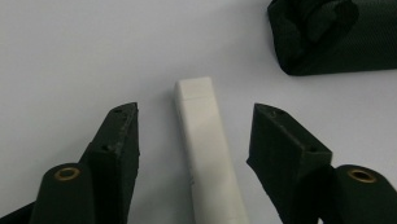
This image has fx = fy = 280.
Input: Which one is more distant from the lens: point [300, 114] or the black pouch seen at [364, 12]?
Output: point [300, 114]
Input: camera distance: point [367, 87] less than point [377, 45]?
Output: no
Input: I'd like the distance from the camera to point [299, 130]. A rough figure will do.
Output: 85 mm
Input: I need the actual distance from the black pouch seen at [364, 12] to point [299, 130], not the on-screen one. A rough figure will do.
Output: 76 mm
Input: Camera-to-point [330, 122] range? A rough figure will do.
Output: 173 mm
